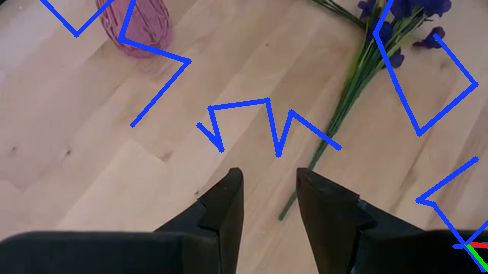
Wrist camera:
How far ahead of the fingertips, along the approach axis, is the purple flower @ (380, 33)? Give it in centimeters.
20.5 cm.
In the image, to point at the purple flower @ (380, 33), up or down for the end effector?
Up.
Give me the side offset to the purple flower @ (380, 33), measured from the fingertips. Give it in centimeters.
Right 14.1 cm.
